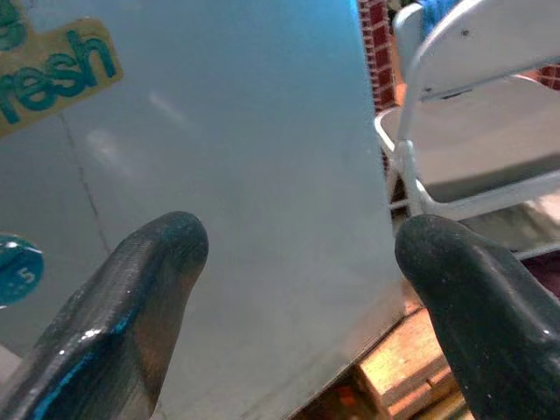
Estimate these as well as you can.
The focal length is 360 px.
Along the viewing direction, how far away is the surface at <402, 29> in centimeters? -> 77.7
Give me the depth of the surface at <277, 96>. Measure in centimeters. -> 38.9
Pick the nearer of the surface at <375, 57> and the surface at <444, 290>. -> surface at <444, 290>
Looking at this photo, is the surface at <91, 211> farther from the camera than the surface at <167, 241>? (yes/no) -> yes
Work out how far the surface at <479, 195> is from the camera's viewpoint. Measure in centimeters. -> 66.6
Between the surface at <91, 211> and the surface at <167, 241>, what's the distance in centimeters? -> 28.5
